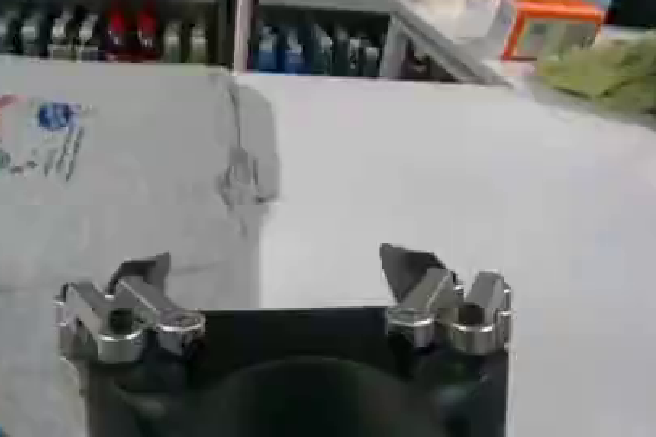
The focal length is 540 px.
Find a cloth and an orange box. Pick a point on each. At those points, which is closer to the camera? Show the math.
Cloth: pixel (616, 73), depth ≈ 71.7 cm
Orange box: pixel (543, 26), depth ≈ 83.4 cm
Comparison: 71.7 < 83.4
Closer to the camera: cloth
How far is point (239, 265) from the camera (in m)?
0.366
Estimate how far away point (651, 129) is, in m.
0.664
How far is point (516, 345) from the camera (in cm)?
33.1
